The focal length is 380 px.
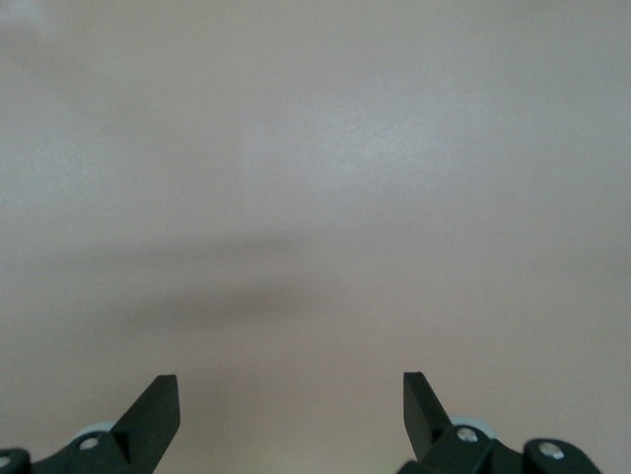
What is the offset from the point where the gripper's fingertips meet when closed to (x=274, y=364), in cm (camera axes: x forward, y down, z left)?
(49.3, 15.8, 6.4)

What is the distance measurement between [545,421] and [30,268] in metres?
0.931

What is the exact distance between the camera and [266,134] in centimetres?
60.0

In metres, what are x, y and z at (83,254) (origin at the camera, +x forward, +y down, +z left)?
(0.625, 0.026, 0.387)

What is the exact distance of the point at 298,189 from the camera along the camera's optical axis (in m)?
0.613

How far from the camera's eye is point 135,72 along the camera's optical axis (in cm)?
58.3

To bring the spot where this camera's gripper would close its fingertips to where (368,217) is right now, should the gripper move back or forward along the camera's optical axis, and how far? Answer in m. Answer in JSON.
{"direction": "forward", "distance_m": 0.457}

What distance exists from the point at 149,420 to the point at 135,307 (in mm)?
578

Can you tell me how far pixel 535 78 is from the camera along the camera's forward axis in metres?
0.591

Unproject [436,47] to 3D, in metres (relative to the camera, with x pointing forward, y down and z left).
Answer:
(0.583, -0.293, -0.182)

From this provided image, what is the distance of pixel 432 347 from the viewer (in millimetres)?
655

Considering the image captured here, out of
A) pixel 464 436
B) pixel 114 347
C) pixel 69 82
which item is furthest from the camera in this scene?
pixel 114 347

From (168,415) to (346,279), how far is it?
0.505 m

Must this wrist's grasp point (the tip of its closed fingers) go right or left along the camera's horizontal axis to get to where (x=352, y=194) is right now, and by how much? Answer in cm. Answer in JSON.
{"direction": "right", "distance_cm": 6.6}

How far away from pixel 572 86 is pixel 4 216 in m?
0.930

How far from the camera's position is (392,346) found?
2.147ft

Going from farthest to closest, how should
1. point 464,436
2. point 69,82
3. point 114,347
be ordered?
point 114,347 → point 69,82 → point 464,436

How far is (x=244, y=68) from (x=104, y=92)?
0.221 metres

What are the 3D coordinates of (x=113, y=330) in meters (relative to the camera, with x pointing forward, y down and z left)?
(0.644, 0.156, 0.347)

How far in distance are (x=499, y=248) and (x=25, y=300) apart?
79.8 cm

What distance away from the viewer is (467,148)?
0.607 meters

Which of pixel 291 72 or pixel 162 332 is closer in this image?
pixel 291 72

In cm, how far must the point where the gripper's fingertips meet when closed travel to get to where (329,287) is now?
47.6

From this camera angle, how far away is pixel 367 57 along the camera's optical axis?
1.916 feet

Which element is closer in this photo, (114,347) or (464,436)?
(464,436)

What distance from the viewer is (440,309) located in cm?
64.6

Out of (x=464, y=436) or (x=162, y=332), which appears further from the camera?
(x=162, y=332)
